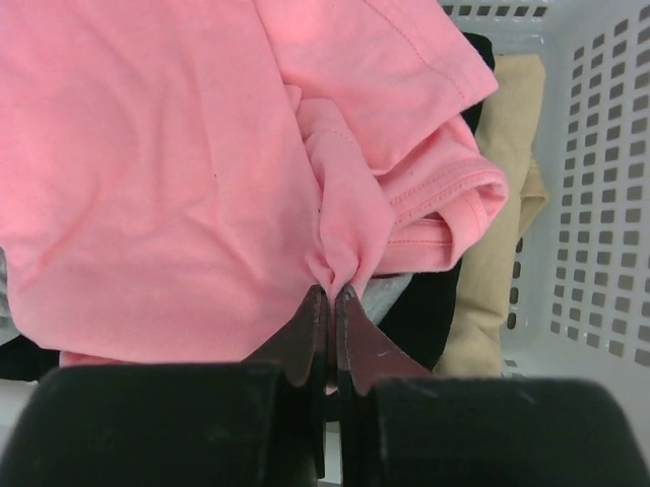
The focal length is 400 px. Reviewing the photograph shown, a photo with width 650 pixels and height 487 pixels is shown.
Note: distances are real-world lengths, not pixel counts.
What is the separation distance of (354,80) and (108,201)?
0.398ft

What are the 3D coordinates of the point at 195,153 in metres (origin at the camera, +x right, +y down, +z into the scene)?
(-0.059, -0.039, 0.172)

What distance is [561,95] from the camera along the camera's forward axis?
0.722 feet

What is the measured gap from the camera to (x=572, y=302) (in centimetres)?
20.5

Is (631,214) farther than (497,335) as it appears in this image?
No

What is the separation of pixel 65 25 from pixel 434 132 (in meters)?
0.171

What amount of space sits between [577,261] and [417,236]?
10.1 cm

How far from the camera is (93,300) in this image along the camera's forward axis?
0.170 m

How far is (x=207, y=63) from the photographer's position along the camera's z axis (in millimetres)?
170

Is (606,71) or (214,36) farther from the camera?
(606,71)

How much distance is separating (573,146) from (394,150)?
11.5 cm

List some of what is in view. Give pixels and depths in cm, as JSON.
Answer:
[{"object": "salmon-pink t-shirt", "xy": [152, 172], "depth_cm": 17.5}, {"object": "black cloth", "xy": [426, 316], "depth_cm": 17.2}, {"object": "beige cloth", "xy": [498, 264], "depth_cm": 21.0}, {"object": "basket", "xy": [599, 203], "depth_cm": 19.1}]

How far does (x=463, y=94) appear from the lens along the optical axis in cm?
16.2

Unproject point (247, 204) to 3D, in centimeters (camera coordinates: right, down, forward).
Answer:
(-3.5, -1.7, 16.6)

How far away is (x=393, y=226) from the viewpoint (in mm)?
159

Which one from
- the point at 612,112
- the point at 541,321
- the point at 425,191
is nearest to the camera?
the point at 425,191

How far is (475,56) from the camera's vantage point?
16.6cm

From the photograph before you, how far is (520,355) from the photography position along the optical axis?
0.797 feet
